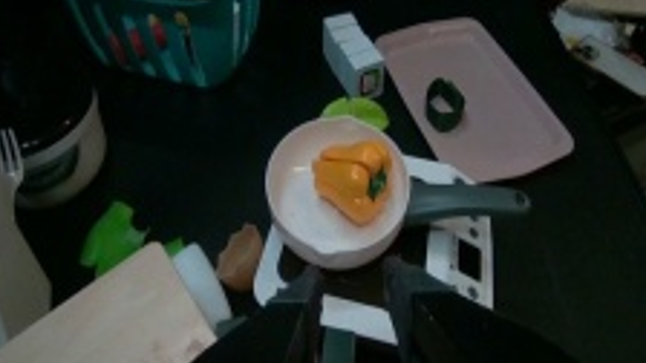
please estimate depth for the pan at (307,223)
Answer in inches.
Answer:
The camera is separated from the pan at (307,223) by 14.2 in.
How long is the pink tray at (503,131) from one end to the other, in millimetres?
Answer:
The actual length of the pink tray at (503,131) is close to 208 mm.
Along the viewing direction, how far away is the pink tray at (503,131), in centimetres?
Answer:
From where the picture was taken, the pink tray at (503,131) is about 48.3 cm away.
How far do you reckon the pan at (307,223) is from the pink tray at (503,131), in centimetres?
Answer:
The distance separating the pan at (307,223) and the pink tray at (503,131) is roughly 24.8 cm.
